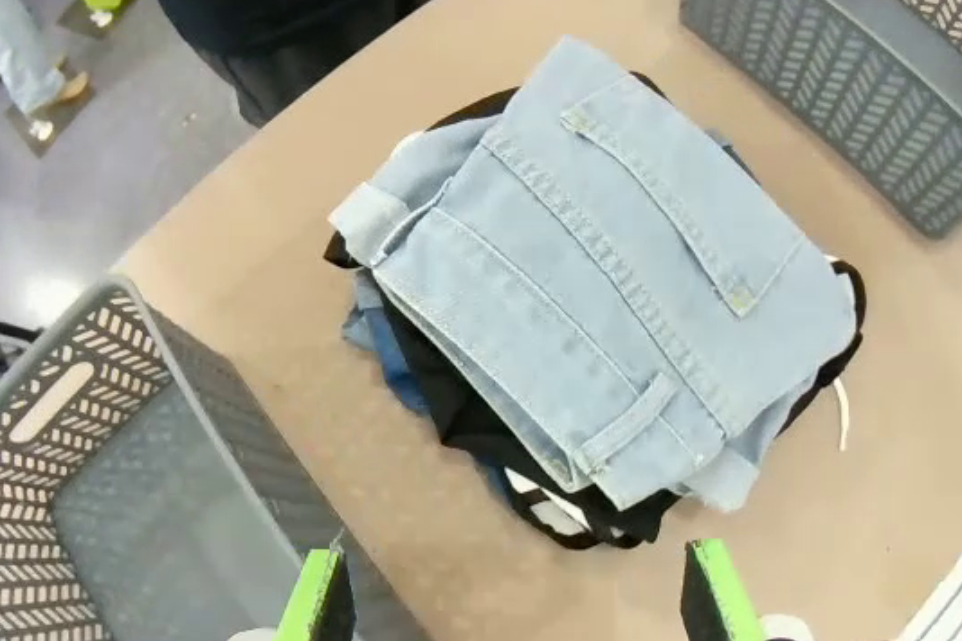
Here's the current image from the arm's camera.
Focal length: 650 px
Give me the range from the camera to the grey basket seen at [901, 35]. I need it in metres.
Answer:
~0.451 metres.
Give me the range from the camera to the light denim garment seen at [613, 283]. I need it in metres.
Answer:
~0.294 metres.
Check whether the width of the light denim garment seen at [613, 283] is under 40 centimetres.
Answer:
Yep.
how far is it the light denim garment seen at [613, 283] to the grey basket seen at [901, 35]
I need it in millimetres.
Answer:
~425 millimetres.
